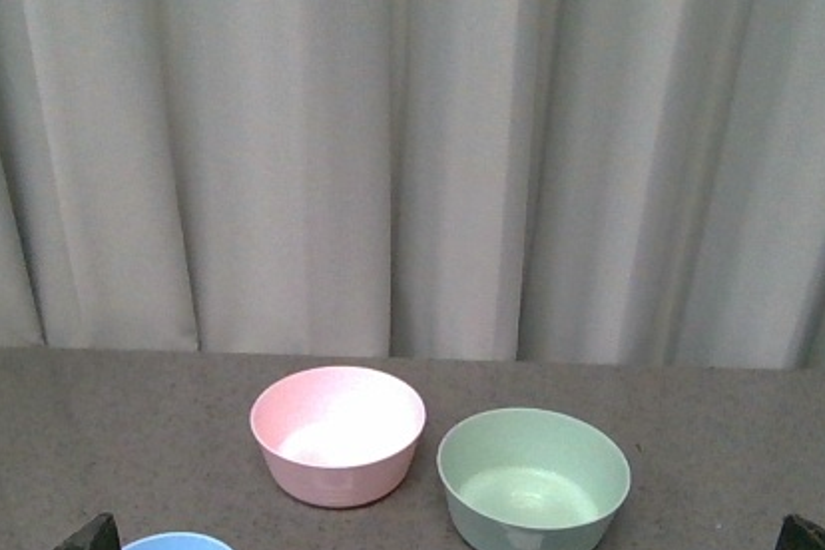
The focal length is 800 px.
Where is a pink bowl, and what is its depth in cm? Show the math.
Location: (333, 427)
Edge pixels: (256, 437), (417, 437)
Span in pixels = 417 - 256 = 161 px
Actual span ≈ 11.2 cm
Depth = focal length · actual span / span in pixels = 800 · 11.2 / 161 = 55.7 cm
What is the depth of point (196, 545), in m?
0.394
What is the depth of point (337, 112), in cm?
58.9
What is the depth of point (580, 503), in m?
0.524
